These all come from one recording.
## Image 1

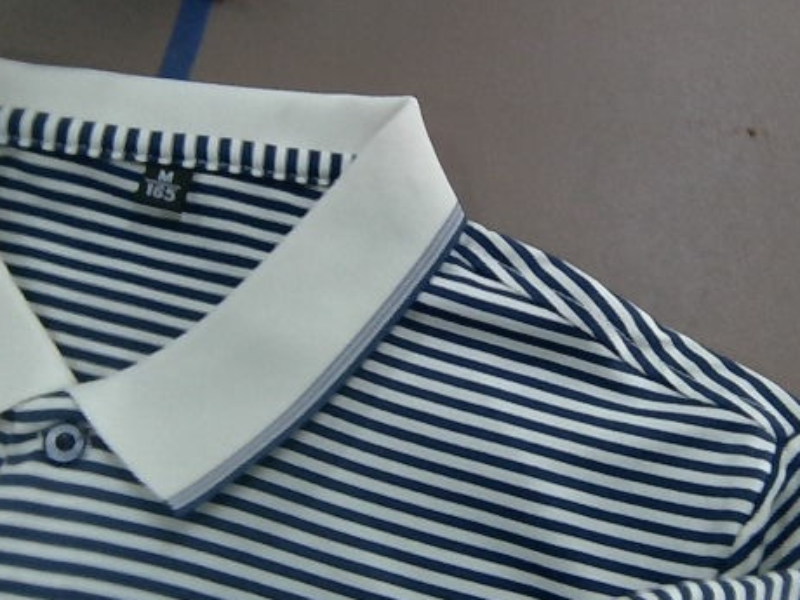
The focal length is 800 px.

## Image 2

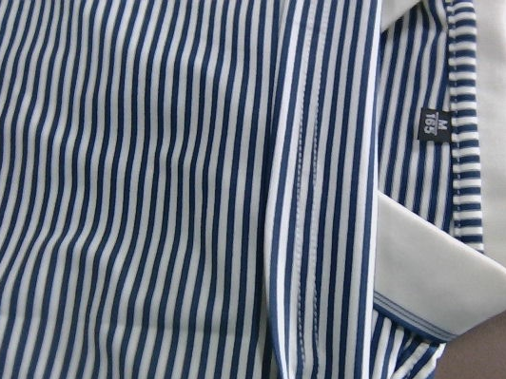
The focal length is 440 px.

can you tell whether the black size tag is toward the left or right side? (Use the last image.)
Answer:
Right
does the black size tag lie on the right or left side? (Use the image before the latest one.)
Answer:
Left
